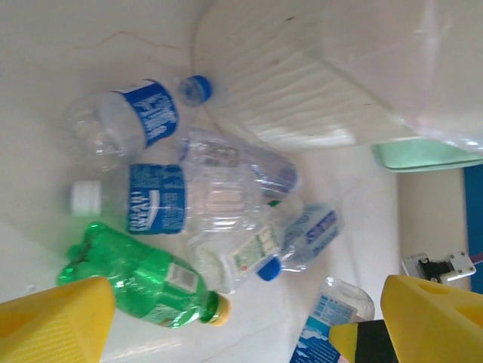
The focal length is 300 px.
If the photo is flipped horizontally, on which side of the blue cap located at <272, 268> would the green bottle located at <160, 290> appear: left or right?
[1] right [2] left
1

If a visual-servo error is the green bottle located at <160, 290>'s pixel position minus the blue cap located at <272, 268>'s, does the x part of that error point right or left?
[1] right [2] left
2

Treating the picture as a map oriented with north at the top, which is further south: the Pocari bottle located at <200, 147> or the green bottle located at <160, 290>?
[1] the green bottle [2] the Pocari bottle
1

